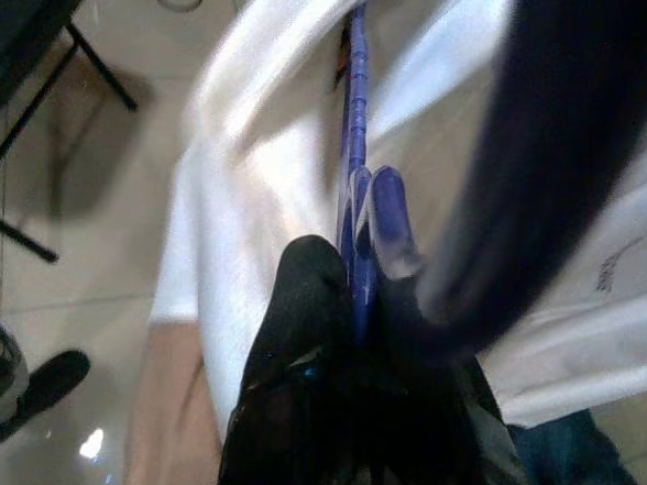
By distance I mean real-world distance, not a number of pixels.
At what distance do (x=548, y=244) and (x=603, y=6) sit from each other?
3.9cm

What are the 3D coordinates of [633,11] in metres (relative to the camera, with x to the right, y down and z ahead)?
(0.043, -0.032, 0.061)

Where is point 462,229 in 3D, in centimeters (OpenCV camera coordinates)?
(2.8, -0.3, 9.0)

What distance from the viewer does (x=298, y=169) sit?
144 millimetres

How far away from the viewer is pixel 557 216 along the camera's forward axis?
0.081 metres

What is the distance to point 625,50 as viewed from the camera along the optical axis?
0.210 ft

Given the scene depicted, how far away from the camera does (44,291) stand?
80.6 centimetres

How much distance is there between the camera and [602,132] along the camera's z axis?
0.071m

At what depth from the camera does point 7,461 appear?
691mm

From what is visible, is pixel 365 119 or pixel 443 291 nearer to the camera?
pixel 443 291

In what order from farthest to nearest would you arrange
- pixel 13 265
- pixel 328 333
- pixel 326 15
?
pixel 13 265, pixel 326 15, pixel 328 333

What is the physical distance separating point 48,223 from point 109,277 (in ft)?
0.544

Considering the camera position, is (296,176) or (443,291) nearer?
(443,291)

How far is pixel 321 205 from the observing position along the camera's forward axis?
0.466 feet

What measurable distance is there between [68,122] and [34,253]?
0.312 m

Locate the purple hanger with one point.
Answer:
(355, 138)

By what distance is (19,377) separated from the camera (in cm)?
53.3
